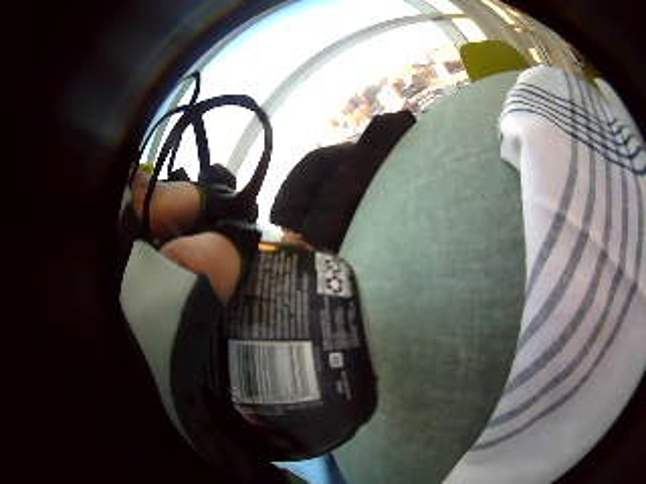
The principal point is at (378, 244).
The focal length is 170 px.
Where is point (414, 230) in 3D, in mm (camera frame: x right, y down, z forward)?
(29, -10, 130)

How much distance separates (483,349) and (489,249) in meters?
0.054

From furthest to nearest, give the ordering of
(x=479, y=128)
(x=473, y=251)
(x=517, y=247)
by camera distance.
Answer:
(x=479, y=128), (x=473, y=251), (x=517, y=247)

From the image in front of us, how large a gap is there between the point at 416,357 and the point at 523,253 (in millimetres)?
85

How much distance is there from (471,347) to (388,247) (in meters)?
0.104

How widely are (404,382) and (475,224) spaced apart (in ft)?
0.359

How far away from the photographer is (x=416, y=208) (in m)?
0.139

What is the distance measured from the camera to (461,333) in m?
0.072

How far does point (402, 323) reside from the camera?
4.04 inches

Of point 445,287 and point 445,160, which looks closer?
point 445,287

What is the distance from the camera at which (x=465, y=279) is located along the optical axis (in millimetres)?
84

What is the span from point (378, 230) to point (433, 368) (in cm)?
13.2

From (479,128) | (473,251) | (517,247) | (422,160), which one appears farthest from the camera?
(422,160)

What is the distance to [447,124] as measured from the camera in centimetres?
15.5

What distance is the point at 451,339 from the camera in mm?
75

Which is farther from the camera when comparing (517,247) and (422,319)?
(422,319)

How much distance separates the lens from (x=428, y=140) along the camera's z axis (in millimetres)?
170

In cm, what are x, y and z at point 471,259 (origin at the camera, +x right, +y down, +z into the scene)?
(5.3, 0.9, 8.6)

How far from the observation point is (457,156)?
12.4 cm

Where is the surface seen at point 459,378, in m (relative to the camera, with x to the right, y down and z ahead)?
(0.042, 0.070, 0.060)

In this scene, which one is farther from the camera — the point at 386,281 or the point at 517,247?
the point at 386,281

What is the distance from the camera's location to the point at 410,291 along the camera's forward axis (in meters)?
0.110

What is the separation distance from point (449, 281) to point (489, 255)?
0.093ft
